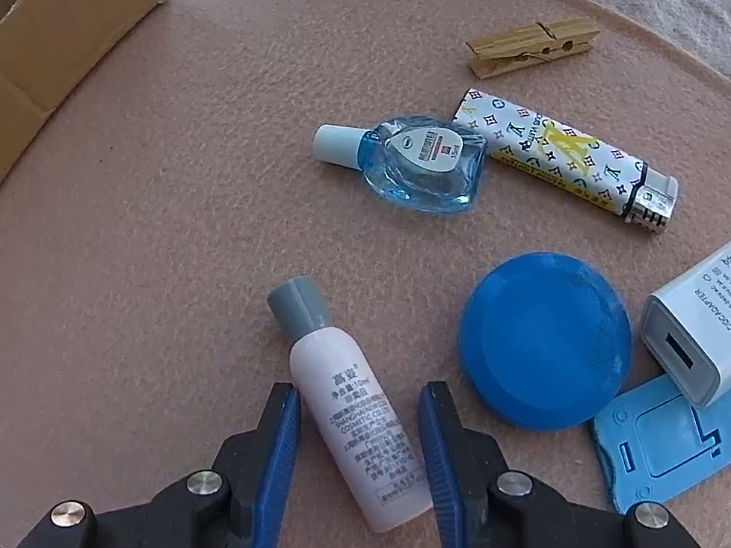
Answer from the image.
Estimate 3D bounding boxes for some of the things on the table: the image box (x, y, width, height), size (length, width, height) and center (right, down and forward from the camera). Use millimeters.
1. white bottle with gray cap: [267, 277, 165, 256]; [71, 19, 20]; [-5, 34, 120] mm
2. small blue transparent bottle: [313, 116, 174, 98]; [55, 26, 19]; [9, -34, 144] mm

